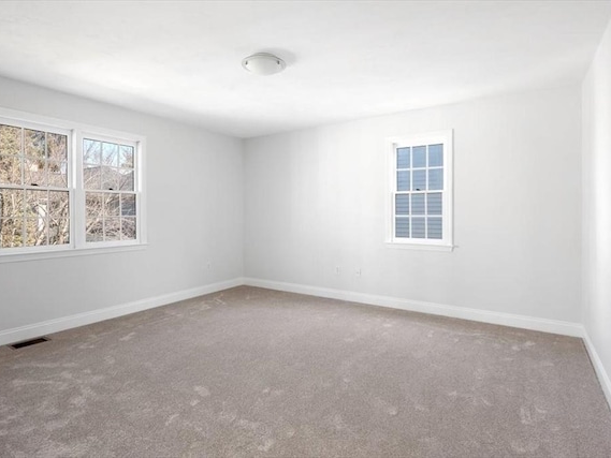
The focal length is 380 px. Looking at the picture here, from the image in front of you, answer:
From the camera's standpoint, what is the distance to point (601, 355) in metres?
3.01

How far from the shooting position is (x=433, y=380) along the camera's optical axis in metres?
2.95

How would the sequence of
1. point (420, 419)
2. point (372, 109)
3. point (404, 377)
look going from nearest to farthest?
point (420, 419)
point (404, 377)
point (372, 109)

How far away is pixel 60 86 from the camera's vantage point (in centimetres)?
394

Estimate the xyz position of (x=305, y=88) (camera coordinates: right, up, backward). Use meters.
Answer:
(0.00, 1.51, -4.08)

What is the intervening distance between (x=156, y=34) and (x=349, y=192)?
133 inches

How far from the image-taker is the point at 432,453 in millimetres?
2057

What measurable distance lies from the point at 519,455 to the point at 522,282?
105 inches

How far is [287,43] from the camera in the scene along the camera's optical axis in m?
3.03

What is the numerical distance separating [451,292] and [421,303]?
412mm

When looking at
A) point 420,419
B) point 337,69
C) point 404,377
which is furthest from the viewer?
point 337,69

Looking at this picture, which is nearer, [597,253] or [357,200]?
[597,253]

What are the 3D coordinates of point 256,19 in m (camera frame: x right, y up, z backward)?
(-0.35, 1.48, -2.66)

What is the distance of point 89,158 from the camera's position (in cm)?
449

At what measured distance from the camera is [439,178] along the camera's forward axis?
4923 mm

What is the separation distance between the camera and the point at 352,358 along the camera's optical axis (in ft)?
11.1

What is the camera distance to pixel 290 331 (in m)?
4.13

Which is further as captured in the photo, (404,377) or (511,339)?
(511,339)

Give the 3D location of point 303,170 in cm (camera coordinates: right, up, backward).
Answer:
(-4, 94, -603)

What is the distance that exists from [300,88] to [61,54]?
222 centimetres

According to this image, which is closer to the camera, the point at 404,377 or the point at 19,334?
the point at 404,377

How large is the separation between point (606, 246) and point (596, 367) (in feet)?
3.40

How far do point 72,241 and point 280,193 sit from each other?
312cm
